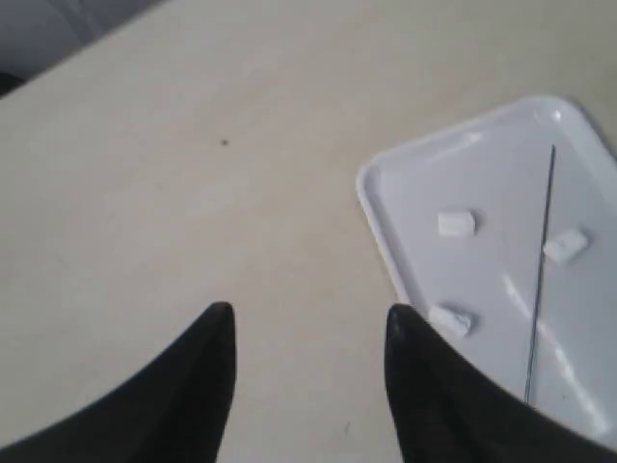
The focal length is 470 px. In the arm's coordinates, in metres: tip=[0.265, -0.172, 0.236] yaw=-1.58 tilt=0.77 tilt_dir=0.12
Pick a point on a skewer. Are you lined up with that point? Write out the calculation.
Skewer: at (542, 260)
Going straight down, the gripper lands at: (351, 388)
Offset right in the image: about 0.148 m
Offset up in the image: about 0.091 m
Image right, in the arm's axes = (cos(yaw), sin(yaw)) = (cos(-1.58), sin(-1.58)) = (-0.009, -1.000)
Image up, in the arm's axes = (-sin(yaw), cos(yaw)) = (1.000, -0.009)
Move = offset right * image right + offset up * image up = 0.148 * (-0.009, -1.000) + 0.091 * (1.000, -0.009) = (0.090, -0.149) m
Goal = tip + move = (0.265, -0.172) + (0.090, -0.149) = (0.355, -0.321) m
Distance to move = sqrt(0.090^2 + (-0.149)^2) = 0.174 m
Lined up (within 0.02 m)? 0.174 >= 0.02, so no
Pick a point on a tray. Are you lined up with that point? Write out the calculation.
Tray: at (371, 193)
Going straight down, the gripper lands at: (351, 388)
Offset right in the image: about 0.023 m
Offset up in the image: about 0.159 m
Image right, in the arm's axes = (cos(yaw), sin(yaw)) = (cos(-1.58), sin(-1.58)) = (-0.009, -1.000)
Image up, in the arm's axes = (-sin(yaw), cos(yaw)) = (1.000, -0.009)
Move = offset right * image right + offset up * image up = 0.023 * (-0.009, -1.000) + 0.159 * (1.000, -0.009) = (0.159, -0.024) m
Goal = tip + move = (0.265, -0.172) + (0.159, -0.024) = (0.424, -0.196) m
Distance to move = sqrt(0.159^2 + (-0.024)^2) = 0.161 m
Lined up (within 0.02 m)? 0.161 >= 0.02, so no
